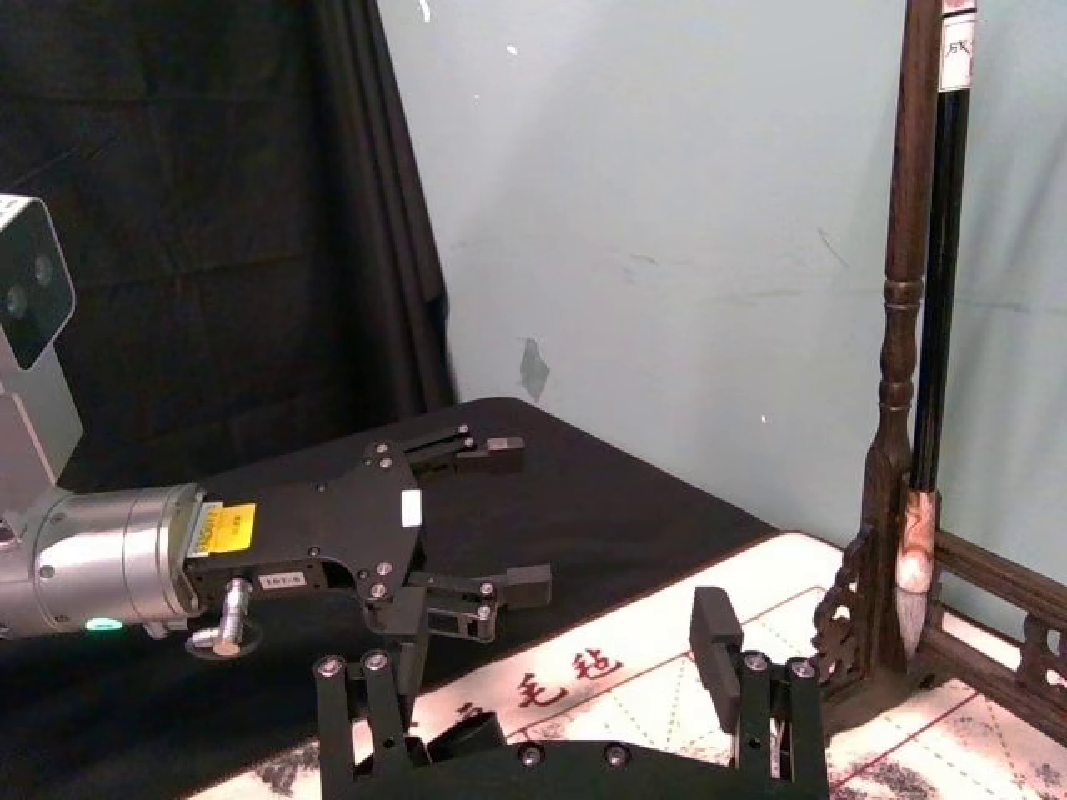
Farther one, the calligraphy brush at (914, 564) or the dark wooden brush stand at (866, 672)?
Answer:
The dark wooden brush stand
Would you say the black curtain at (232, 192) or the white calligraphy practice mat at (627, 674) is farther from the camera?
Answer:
The black curtain
